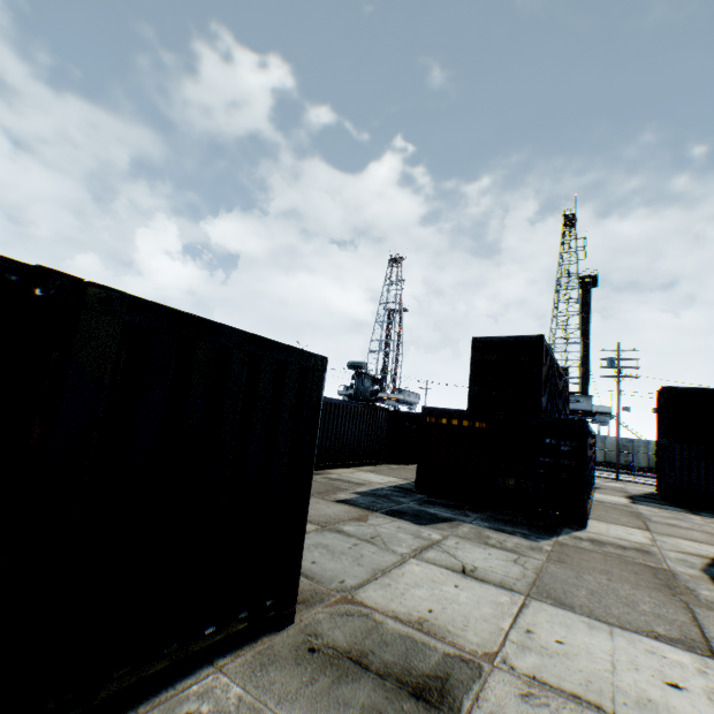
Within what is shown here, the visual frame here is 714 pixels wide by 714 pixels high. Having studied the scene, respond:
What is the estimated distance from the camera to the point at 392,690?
3.21m

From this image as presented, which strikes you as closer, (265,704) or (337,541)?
(265,704)

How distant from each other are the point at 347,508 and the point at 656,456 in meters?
21.3

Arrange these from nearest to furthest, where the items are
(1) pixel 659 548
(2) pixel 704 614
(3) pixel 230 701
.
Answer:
(3) pixel 230 701, (2) pixel 704 614, (1) pixel 659 548

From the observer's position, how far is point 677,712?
3.34m

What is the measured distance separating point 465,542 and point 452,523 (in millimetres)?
1470

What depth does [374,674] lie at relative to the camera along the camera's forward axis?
339 centimetres

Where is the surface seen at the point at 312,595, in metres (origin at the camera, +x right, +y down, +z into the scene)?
(-0.57, 3.10, 4.71)

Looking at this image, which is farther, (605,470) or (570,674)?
(605,470)

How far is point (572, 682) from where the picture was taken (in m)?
3.59

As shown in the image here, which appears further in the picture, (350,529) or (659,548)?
(659,548)

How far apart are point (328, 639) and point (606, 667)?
299cm

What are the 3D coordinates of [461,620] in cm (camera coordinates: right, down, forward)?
(130, 329, 453)

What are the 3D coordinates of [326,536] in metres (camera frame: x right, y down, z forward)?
(-0.59, 3.50, 7.09)

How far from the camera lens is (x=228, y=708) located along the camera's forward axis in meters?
2.82

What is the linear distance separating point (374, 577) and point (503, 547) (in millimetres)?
3612

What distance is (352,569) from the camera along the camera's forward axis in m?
5.67

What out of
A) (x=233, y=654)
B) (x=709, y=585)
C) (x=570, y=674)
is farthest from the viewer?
(x=709, y=585)

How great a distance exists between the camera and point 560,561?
7.18 metres

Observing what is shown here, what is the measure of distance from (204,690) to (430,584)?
11.4 ft

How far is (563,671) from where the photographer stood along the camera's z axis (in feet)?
12.3

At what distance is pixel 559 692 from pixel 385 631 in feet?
5.65

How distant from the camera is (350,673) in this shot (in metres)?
3.37
